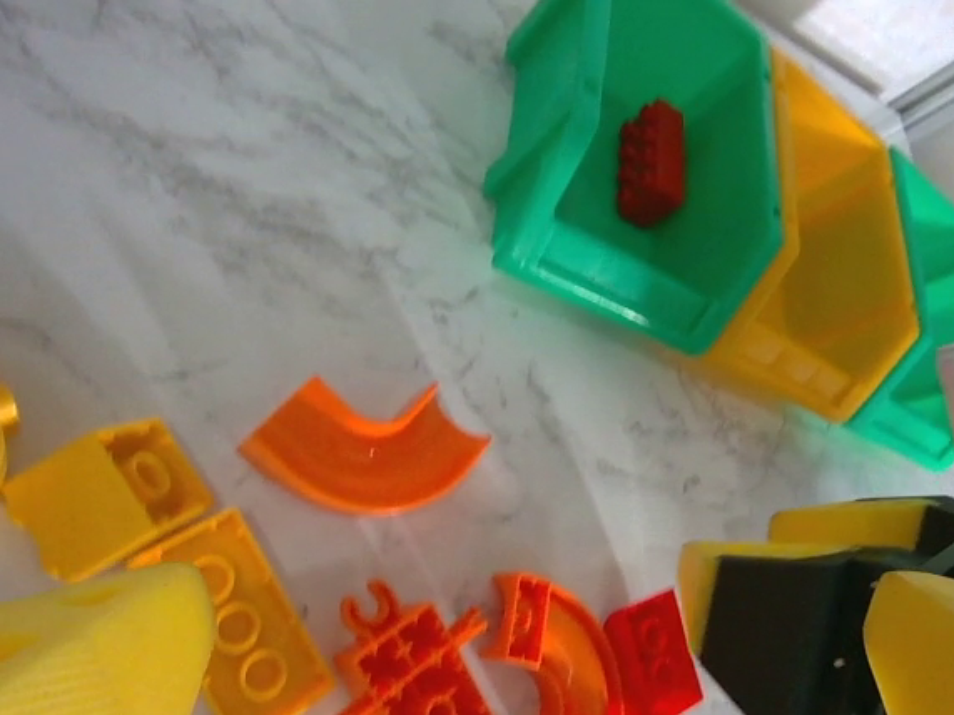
- With image rows numbered from the top starting at zero, is the row number of the orange curved lego located at (351,463) larger than that of the small yellow block located at (269,675)?
1) no 2) yes
- 1)
- Viewing the camera frame correctly, on which side of the gripper is the orange curved lego located at (351,463), right or left?
1) left 2) right
- 1)
- Were the orange curved lego located at (351,463) dragged directly toward the gripper, would it drift right or left in this view?
1) left 2) right
- 2)
- With y measured upward from the image's bottom edge, is the y of the orange curved lego located at (351,463) greater than the y of the small yellow block located at (269,675)?
1) no 2) yes
- 2)
- Gripper yanks the small yellow block located at (269,675) sideways, camera view: which way does it go, right or left?
1) right 2) left
- 1)
